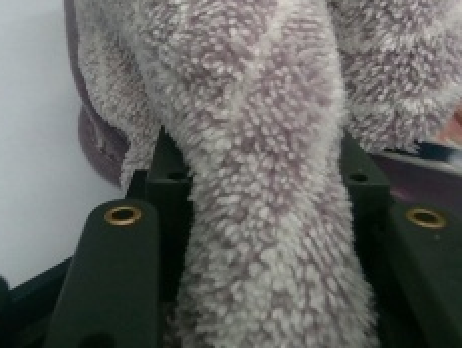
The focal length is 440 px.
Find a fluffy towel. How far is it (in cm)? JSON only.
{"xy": [262, 53], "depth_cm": 7.5}
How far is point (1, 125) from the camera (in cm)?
15.4
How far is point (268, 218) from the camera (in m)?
0.068
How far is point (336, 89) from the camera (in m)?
0.079
